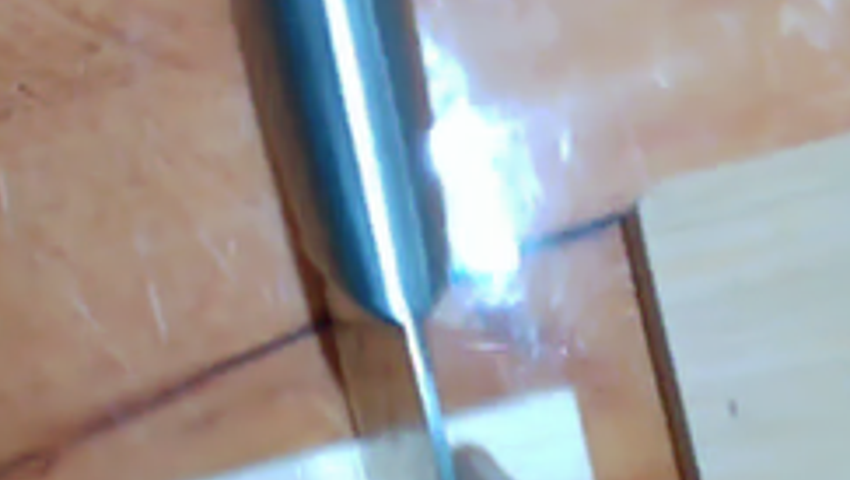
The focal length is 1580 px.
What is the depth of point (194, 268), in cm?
30.3
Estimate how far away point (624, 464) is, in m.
0.293
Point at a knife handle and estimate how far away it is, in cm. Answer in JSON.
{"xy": [341, 61], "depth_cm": 19.7}
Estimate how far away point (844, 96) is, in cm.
28.9
